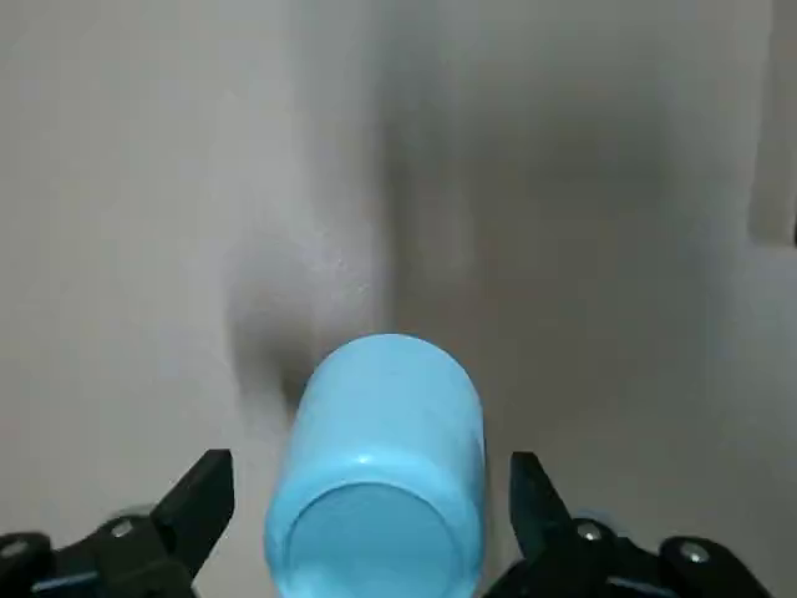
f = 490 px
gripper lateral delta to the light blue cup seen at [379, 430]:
0.3cm right.
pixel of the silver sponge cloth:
No silver sponge cloth visible.
